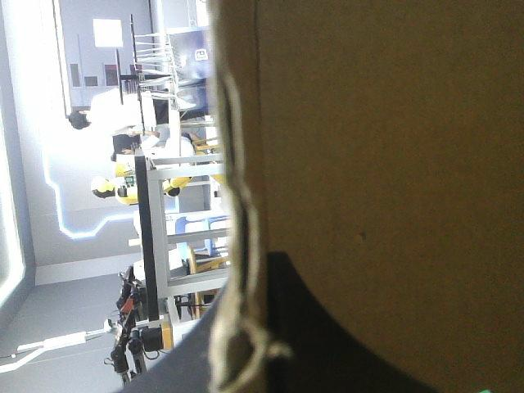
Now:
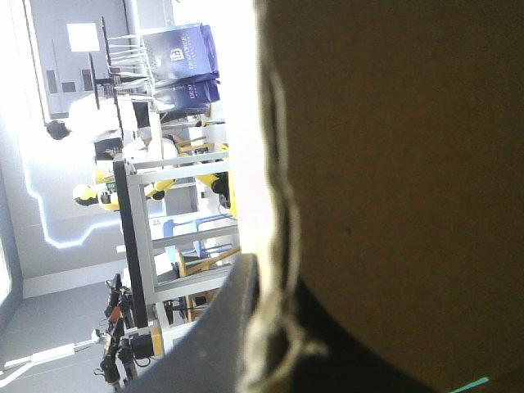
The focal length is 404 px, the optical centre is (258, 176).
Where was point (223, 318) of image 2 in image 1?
on the gripper
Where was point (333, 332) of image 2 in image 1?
on the gripper
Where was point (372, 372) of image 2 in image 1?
on the gripper
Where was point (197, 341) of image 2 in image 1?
on the gripper
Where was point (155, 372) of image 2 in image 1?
on the gripper
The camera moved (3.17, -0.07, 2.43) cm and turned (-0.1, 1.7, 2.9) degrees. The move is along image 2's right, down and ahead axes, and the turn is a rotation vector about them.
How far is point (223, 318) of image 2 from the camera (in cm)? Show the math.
Match in image 1: it moves with the camera, so can't triangulate
Depth ≈ 8.2 cm
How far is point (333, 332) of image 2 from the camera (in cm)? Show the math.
Match in image 1: it moves with the camera, so can't triangulate
Depth ≈ 7.6 cm
